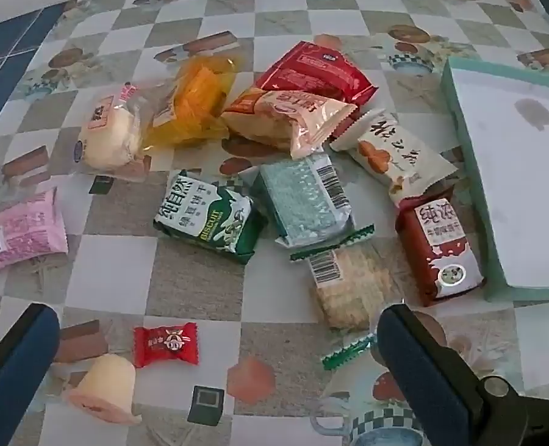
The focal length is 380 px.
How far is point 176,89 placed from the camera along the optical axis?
281 mm

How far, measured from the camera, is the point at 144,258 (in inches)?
10.25

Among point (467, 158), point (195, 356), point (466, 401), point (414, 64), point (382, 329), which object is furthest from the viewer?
point (414, 64)

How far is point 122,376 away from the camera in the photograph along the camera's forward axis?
0.655 feet

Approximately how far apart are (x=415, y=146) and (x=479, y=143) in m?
0.078

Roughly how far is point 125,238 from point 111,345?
0.083m

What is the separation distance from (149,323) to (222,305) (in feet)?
0.169

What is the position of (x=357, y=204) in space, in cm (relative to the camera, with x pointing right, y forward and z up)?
(6.3, 27.6, 1.4)

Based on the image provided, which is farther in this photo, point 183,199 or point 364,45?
point 364,45

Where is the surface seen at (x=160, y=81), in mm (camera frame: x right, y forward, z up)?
(-116, 355, 147)

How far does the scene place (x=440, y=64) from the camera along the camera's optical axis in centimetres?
35.2

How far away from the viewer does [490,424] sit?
60 mm

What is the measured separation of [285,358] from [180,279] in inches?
3.55

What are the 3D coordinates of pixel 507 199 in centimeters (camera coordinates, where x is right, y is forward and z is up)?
(19.6, 26.8, 1.6)

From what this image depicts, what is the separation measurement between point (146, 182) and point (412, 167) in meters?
0.211

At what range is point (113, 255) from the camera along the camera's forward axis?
0.261m

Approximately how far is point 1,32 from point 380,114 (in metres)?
0.643

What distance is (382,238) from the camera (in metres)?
0.262

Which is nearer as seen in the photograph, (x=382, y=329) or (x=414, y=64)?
(x=382, y=329)

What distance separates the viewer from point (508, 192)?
27.2 centimetres

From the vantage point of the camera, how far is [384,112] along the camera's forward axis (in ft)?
0.995

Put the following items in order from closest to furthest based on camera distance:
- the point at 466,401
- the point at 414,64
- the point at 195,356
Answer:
1. the point at 466,401
2. the point at 195,356
3. the point at 414,64

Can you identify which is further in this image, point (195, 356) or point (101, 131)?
point (101, 131)
